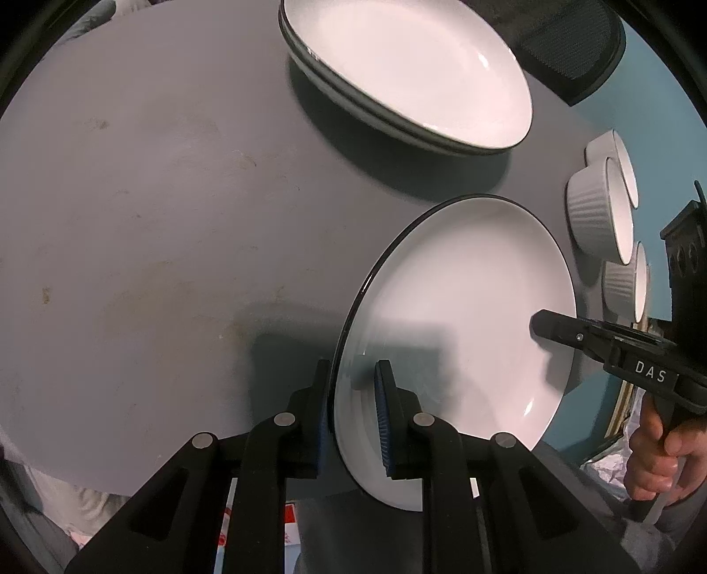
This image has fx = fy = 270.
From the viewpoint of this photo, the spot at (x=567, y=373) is 13.5 cm away.
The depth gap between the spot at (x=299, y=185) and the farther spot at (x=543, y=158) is 5.6 cm.
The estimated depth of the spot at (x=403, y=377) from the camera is 11.7 cm.
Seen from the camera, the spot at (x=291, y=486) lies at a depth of 12.6 cm.
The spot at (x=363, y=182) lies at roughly 12.2 cm from the camera.
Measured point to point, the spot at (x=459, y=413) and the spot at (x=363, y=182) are 13.1 cm apart.
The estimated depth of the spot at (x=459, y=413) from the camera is 13.3 cm.
